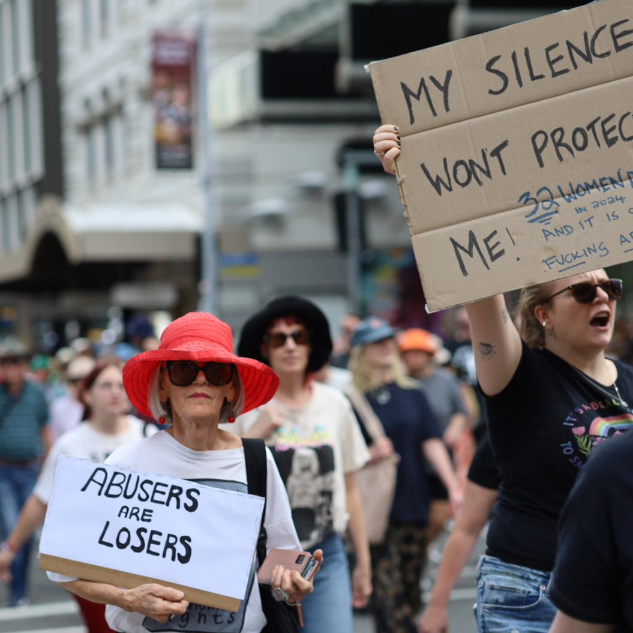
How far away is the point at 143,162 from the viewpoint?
30.8 m

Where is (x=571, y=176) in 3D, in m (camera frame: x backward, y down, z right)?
(-3.23, -0.36, 0.66)

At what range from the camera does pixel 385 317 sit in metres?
25.7

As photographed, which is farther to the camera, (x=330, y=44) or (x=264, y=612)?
(x=330, y=44)

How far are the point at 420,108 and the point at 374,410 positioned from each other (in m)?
4.55

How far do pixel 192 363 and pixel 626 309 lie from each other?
20501 millimetres

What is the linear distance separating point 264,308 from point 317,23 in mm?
17713

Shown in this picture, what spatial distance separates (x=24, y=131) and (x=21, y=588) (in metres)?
36.4

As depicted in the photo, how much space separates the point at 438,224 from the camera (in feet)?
10.6

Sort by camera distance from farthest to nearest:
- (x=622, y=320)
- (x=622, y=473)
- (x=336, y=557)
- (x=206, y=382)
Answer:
1. (x=622, y=320)
2. (x=336, y=557)
3. (x=206, y=382)
4. (x=622, y=473)

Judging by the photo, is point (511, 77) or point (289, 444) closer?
point (511, 77)

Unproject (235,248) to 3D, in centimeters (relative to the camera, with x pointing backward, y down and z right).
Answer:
(-2686, -147, -174)

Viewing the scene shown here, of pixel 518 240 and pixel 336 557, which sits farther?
pixel 336 557

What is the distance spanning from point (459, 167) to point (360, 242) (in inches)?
586

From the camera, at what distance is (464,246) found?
10.4 feet

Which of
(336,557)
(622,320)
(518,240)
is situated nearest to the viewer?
(518,240)

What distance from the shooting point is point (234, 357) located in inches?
149

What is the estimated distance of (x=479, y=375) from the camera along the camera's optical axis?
11.7ft

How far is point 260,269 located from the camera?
26.0 metres

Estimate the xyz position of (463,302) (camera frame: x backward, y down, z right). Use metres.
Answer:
(-3.18, -0.04, 0.38)

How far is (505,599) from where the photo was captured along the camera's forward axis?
3.66 metres

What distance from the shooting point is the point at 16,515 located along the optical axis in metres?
10.4

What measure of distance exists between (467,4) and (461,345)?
5.01 m
